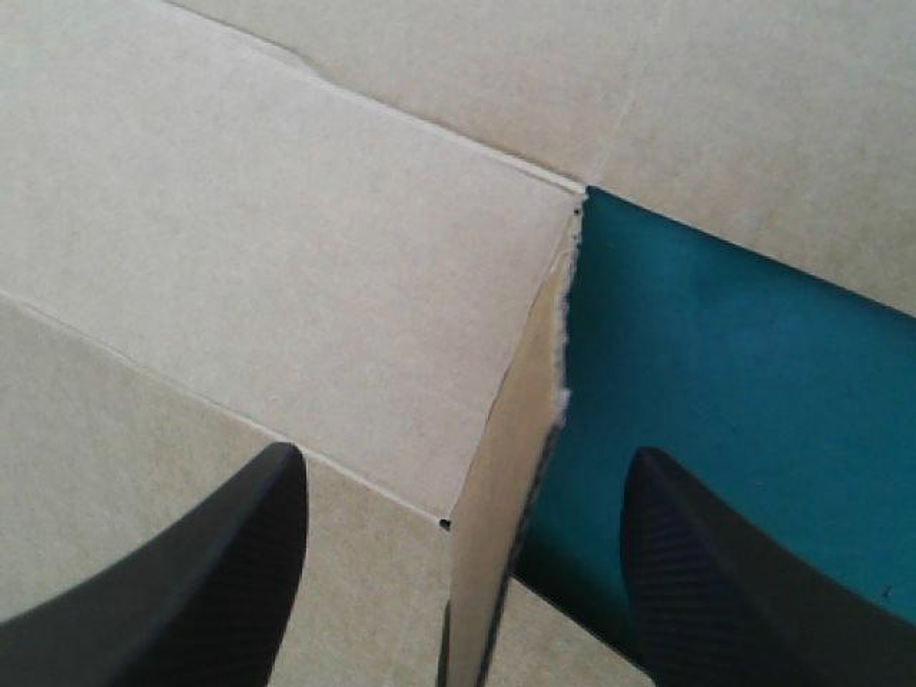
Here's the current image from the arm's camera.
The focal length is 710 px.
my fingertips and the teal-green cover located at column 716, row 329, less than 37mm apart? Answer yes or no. no
